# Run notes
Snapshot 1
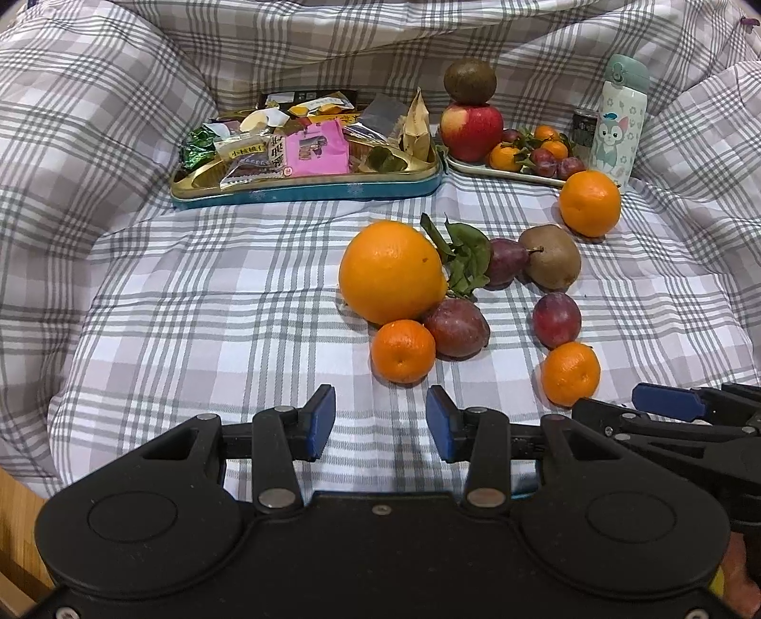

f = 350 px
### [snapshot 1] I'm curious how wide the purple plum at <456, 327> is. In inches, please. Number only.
1.4

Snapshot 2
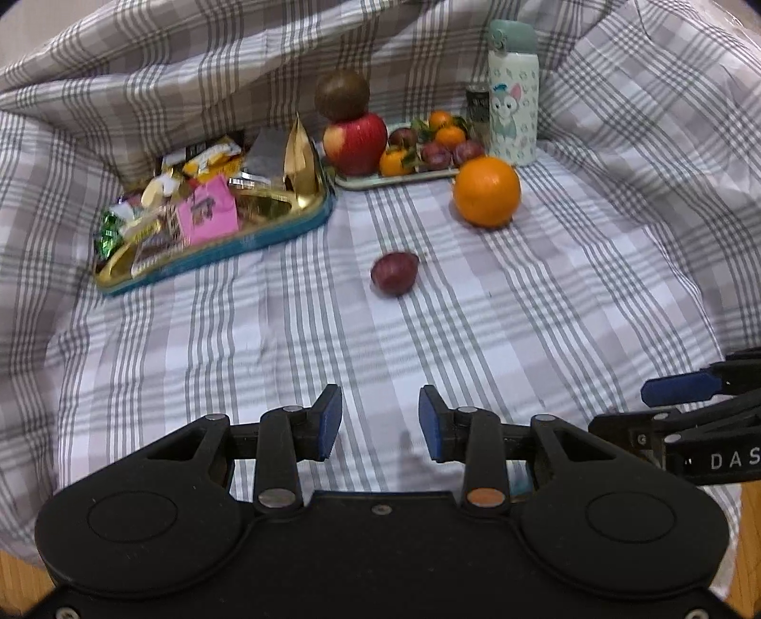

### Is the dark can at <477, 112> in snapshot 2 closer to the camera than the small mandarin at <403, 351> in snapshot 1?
no

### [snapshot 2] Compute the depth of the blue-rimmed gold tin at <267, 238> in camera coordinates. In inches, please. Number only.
13.4

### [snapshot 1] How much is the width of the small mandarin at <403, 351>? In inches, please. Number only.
1.6

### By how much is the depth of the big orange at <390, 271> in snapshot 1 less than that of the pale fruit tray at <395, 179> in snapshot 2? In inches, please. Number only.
6.7

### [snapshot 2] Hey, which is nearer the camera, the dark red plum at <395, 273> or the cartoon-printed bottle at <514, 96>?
dark red plum

